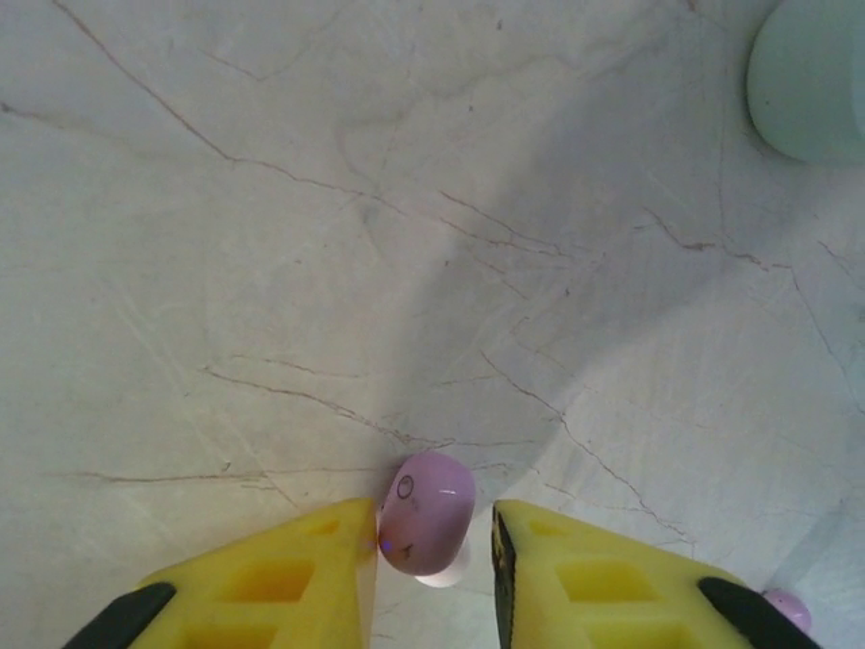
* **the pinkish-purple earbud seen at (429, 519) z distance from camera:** 9 cm.
